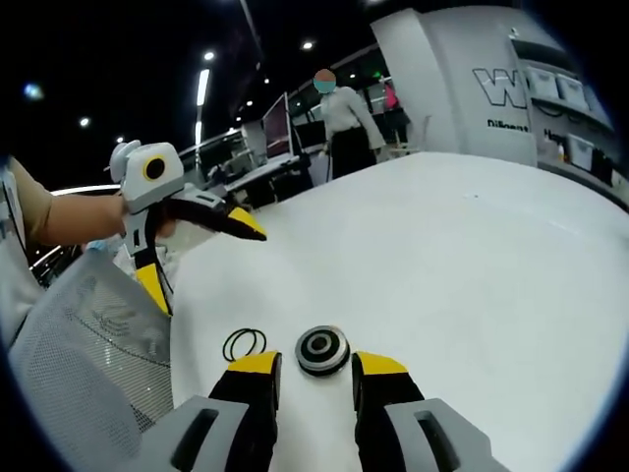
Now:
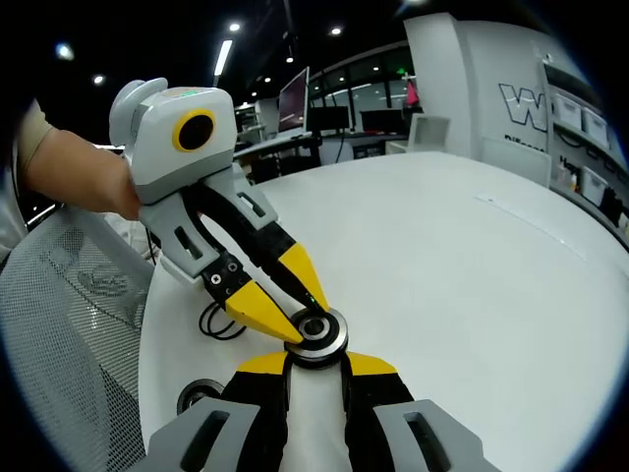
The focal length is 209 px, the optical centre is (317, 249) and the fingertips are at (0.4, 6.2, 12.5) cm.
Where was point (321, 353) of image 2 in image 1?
[326, 364]
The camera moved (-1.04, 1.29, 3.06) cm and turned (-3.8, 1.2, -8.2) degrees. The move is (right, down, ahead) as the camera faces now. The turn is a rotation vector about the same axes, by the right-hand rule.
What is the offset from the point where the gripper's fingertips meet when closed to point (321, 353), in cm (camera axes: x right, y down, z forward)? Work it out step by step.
In image 1: (326, 364)
Lens distortion: too large to triangulate
Depth ≈ 11.3 cm
Right of the camera ≈ 0.3 cm
Down from the camera ≈ 6.2 cm
Offset = (right, down, depth) - fingertips = (0.3, 6.2, 11.3) - (0.4, 6.2, 12.5) = (-0.1, 0.0, -1.2) cm
Would the fingertips close on that exact spot? yes
